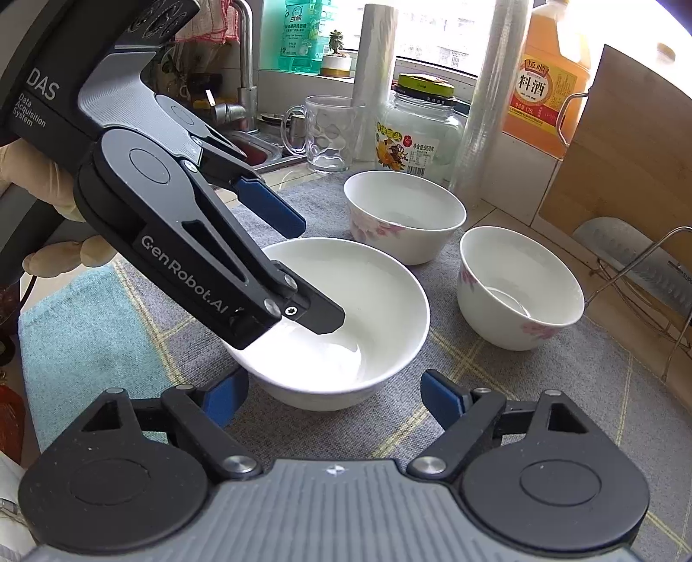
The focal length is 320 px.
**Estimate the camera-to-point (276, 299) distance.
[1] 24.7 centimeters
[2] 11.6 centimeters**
2

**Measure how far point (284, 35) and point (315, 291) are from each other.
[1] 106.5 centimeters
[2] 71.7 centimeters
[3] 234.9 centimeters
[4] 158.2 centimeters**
2

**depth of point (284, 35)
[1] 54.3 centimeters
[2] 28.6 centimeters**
1

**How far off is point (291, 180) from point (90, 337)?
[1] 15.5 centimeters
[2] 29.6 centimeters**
2

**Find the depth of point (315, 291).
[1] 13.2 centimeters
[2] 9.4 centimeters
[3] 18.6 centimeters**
1

